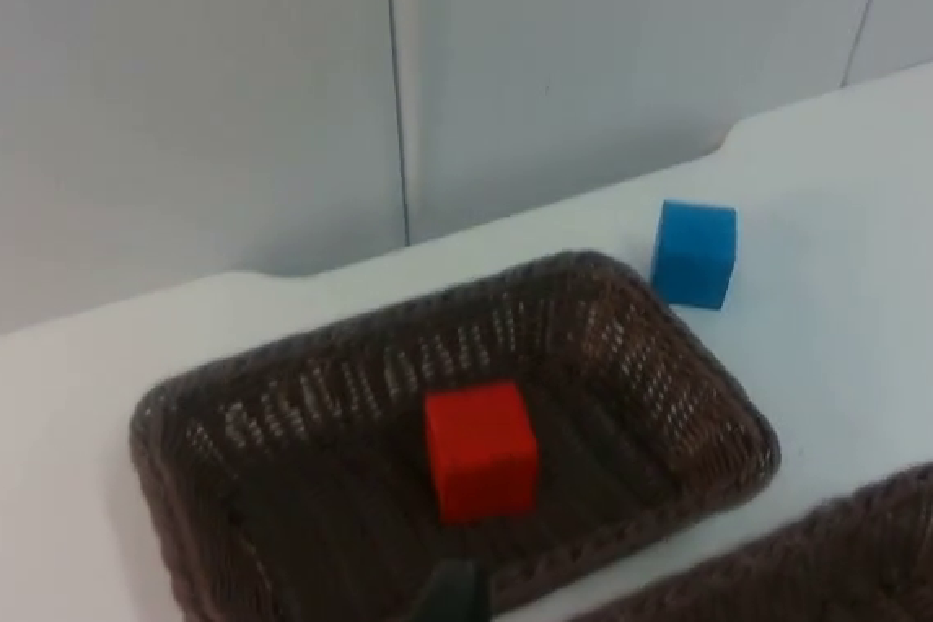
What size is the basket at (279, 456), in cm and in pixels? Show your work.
Real size ≈ 29.1 cm
Opposite edges: (170, 567), (695, 342)
Size in the image = sqrt((695 - 170)^2 + (567 - 342)^2) = 571 px
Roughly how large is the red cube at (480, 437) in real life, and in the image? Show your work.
Real size ≈ 6.7 cm
Opposite edges: (473, 388), (493, 515)
Size in the image = sqrt((493 - 473)^2 + (515 - 388)^2) = 129 px
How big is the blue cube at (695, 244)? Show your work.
Real size ≈ 6.5 cm
Opposite edges: (688, 304), (701, 206)
Size in the image = sqrt((701 - 688)^2 + (304 - 206)^2) = 99 px
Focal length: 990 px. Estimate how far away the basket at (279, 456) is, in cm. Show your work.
Distance = focal length * real size / size in the image = 990 * 29.1 / 571 = 50.5 cm
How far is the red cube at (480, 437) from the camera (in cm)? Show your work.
Distance = focal length * real size / size in the image = 990 * 6.7 / 129 = 51.4 cm
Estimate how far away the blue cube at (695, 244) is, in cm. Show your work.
Distance = focal length * real size / size in the image = 990 * 6.5 / 99 = 65.0 cm
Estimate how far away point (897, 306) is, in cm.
67.5
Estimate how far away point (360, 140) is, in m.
0.652
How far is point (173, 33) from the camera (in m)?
0.544
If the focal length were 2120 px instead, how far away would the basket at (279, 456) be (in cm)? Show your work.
Distance = focal length * real size / size in the image = 2120 * 29.1 / 571 = 108.0 cm
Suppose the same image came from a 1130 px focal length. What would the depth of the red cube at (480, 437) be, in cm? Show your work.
Distance = focal length * real size / size in the image = 1130 * 6.7 / 129 = 58.7 cm
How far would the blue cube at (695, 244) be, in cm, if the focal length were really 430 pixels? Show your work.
Distance = focal length * real size / size in the image = 430 * 6.5 / 99 = 28.2 cm
